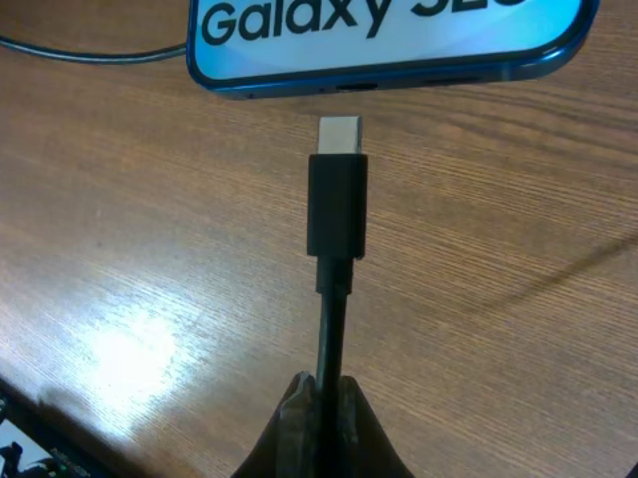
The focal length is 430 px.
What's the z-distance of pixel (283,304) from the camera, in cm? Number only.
30.5
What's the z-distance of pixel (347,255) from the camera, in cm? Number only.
8.8
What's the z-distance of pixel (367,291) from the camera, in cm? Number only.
28.1
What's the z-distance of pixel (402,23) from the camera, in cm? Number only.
7.4
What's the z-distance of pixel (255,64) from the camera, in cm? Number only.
8.6
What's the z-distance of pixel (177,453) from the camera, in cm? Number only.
33.2
